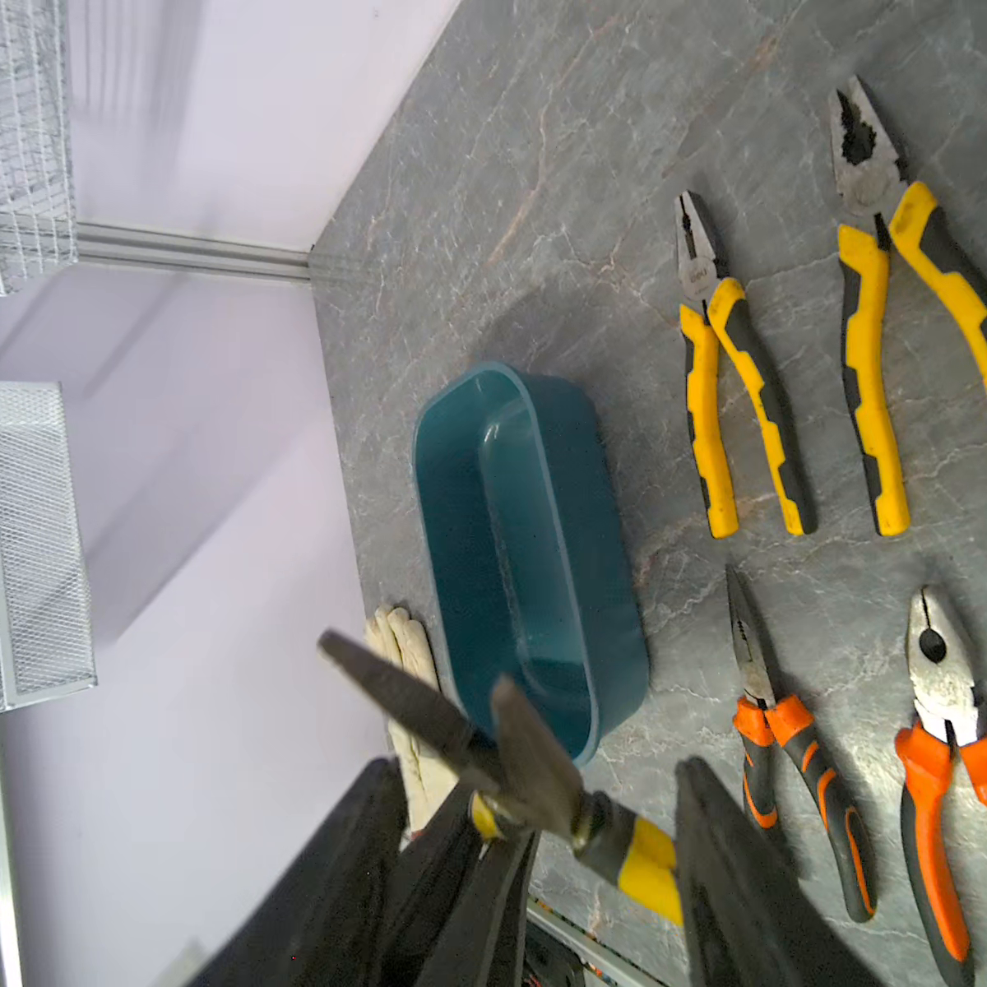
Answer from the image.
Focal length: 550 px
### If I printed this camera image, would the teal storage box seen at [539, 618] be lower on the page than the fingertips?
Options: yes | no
no

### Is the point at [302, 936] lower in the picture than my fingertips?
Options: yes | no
yes

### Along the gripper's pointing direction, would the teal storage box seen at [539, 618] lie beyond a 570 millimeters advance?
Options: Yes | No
No

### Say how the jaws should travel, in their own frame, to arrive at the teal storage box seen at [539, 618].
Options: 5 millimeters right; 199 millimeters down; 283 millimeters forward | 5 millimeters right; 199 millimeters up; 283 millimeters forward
5 millimeters right; 199 millimeters down; 283 millimeters forward

